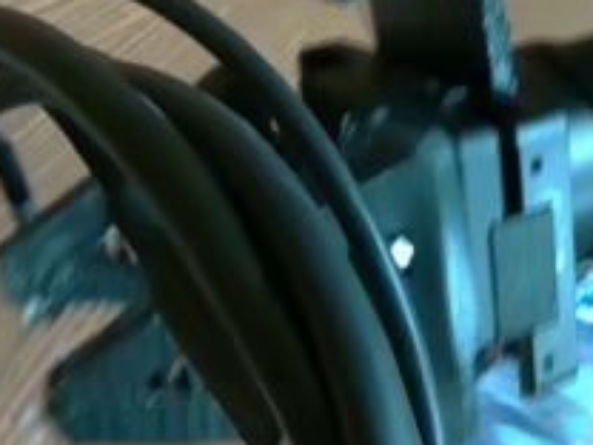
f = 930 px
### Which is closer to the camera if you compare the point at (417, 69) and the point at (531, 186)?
That's the point at (531, 186).

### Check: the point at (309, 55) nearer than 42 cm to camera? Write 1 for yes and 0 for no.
1

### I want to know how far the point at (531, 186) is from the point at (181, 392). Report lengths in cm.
The distance is about 7.7 cm.

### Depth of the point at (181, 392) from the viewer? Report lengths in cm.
Depth: 17.5 cm.

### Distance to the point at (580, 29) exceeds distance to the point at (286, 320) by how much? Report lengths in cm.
By about 84.0 cm.

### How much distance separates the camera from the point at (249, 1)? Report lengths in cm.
Roughly 77.1 cm.

